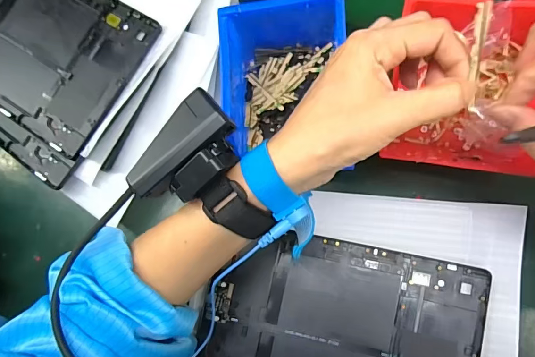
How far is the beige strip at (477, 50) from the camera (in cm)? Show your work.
Opposite edges: (485, 1), (469, 111)
True span ≈ 6.1 cm
Span in the image = sqrt((485 - 469)^2 + (111 - 1)^2) = 111 px
Focal length ≈ 370 px
Distance from the camera = focal length * true span / span in the image = 370 * 6.1 / 111 = 20.3 cm
